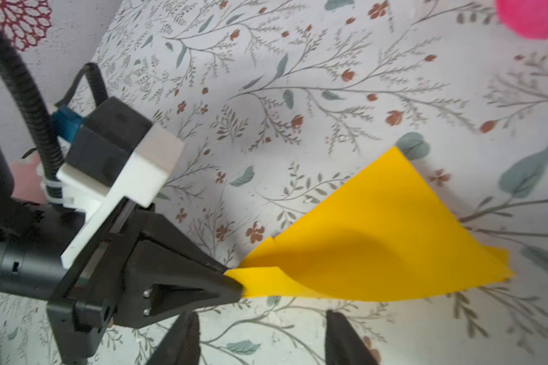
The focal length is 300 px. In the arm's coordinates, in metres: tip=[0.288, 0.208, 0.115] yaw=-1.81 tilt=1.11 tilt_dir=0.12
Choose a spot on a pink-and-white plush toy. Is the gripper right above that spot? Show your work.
Pink-and-white plush toy: pixel (546, 5)
Going straight down, the gripper lands at: (362, 335)
Offset right in the picture ≈ 0.123 m
Offset up in the picture ≈ 0.124 m
Picture right, in the arm's axes = (cos(yaw), sin(yaw)) = (cos(-1.81), sin(-1.81)) = (-0.237, -0.972)
Picture up, in the arm's axes = (-sin(yaw), cos(yaw)) = (0.972, -0.237)
Move = offset right × picture right + offset up × picture up = 0.123 × (-0.237, -0.972) + 0.124 × (0.972, -0.237) = (0.091, -0.149) m
Target = tip + move = (0.288, 0.208) + (0.091, -0.149) = (0.379, 0.059) m
Length of the move = √(0.091² + (-0.149)²) = 0.175 m
Lined up (within 0.02 m)? 0.175 ≥ 0.02, so no
